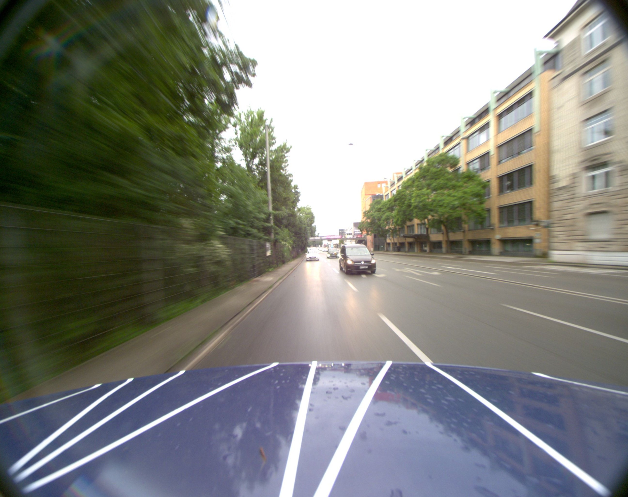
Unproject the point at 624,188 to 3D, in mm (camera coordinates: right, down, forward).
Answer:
(19438, -3930, 13872)

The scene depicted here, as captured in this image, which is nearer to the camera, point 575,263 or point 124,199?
point 124,199

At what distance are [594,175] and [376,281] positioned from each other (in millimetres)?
18911

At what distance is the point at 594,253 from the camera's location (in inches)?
525

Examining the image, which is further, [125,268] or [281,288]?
[281,288]

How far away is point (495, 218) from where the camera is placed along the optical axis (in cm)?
2984

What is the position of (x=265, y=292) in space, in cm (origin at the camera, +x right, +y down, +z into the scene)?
(-185, 153, 817)

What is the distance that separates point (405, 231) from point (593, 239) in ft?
149

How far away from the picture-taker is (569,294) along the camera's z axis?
444cm

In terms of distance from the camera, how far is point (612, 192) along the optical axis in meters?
14.4

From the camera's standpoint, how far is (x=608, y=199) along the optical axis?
47.9 feet

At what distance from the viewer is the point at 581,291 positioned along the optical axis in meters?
4.19

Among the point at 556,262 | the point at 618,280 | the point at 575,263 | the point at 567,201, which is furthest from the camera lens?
the point at 567,201

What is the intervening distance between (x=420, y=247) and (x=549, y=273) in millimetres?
43383

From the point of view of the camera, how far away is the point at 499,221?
29346 mm

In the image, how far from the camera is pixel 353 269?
13438 millimetres

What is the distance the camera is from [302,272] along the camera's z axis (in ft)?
51.4

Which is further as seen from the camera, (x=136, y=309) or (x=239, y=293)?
(x=239, y=293)

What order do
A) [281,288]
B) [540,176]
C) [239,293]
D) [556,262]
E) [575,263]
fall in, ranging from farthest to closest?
[540,176] → [556,262] → [575,263] → [281,288] → [239,293]

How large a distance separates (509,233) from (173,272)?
35.9 metres

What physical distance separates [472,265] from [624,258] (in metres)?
6.99

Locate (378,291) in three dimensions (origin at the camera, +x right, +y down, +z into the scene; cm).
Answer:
(234, 149, 816)

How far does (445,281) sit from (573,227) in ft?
52.0
